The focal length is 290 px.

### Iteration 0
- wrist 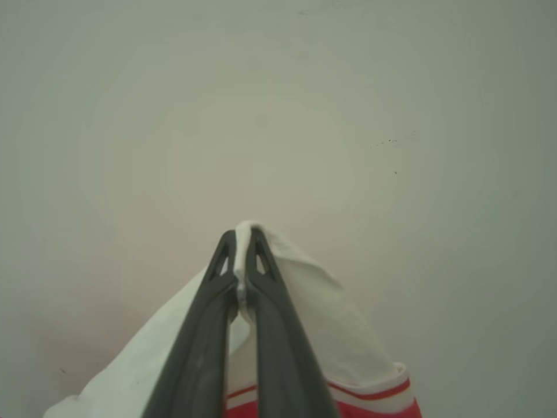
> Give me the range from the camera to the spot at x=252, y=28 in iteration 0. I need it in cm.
Roughly 28.1cm.

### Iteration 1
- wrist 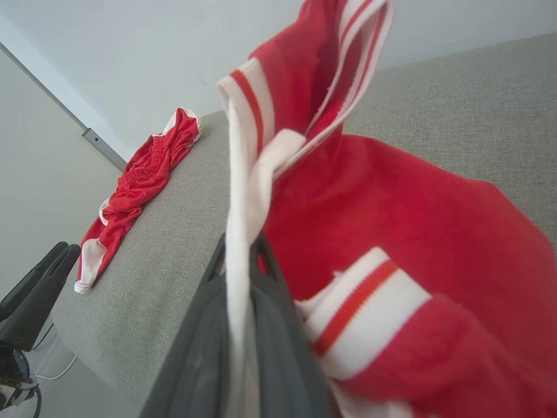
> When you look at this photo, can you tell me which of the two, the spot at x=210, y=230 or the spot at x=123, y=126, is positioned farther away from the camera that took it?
The spot at x=123, y=126.
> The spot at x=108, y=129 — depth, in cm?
Roughly 101.0cm.
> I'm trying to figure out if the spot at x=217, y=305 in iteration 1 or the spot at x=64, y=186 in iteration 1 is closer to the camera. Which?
The spot at x=217, y=305 in iteration 1.
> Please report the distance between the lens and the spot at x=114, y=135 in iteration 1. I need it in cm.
Roughly 103.0cm.
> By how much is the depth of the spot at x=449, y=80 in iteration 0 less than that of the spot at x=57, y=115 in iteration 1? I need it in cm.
59.4cm.
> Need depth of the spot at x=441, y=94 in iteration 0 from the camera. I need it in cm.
Roughly 29.1cm.
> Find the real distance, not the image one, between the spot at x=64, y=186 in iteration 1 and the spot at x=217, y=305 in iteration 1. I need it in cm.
Roughly 112.2cm.
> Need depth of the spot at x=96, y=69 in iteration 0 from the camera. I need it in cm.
Roughly 29.0cm.
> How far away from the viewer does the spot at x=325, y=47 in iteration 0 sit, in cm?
Roughly 28.3cm.
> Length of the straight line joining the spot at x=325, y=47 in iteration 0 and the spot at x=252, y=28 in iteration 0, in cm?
Roughly 7.6cm.
